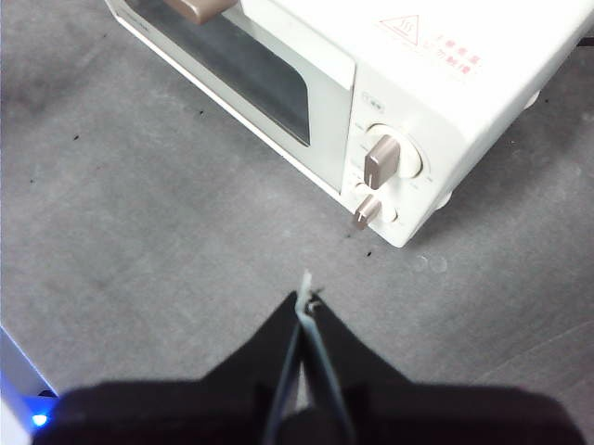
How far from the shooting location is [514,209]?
0.38m

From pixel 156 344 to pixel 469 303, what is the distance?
0.854 ft

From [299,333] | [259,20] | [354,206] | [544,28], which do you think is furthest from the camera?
[354,206]

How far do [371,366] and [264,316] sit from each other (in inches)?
10.76

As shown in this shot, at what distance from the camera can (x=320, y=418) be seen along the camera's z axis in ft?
0.31

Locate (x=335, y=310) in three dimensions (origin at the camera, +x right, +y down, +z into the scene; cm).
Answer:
(2.6, 7.5, 35.0)

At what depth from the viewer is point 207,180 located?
39.1 cm

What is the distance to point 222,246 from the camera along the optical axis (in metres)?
0.37

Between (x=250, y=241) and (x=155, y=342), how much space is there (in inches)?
4.46

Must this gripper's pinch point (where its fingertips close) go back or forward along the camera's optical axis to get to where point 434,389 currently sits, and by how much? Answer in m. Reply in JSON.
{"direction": "back", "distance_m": 0.076}

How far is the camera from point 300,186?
1.272ft

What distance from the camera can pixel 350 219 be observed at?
37.7cm

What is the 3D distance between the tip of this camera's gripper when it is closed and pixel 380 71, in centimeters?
11.2

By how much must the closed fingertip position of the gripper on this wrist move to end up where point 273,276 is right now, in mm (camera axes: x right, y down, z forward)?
(-27, 22, 227)

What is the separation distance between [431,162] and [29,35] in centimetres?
46.5

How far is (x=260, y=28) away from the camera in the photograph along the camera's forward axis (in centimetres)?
23.1

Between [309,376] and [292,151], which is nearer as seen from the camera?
[309,376]

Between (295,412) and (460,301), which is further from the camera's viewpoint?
(460,301)

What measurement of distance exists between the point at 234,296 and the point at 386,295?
5.08 inches

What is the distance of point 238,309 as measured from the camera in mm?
352

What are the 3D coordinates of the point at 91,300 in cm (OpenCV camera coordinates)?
(-18.0, 6.8, 35.6)

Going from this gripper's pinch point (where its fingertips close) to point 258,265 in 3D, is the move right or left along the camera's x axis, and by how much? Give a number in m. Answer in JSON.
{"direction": "left", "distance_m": 0.040}

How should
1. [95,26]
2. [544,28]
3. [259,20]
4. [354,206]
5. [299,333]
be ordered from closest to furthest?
[299,333] → [544,28] → [259,20] → [354,206] → [95,26]

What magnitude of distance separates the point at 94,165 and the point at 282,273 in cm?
20.8

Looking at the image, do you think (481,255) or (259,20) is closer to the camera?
(259,20)

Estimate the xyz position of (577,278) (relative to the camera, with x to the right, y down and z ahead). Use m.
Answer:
(0.231, 0.049, 0.355)

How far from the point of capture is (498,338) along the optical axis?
0.34 meters
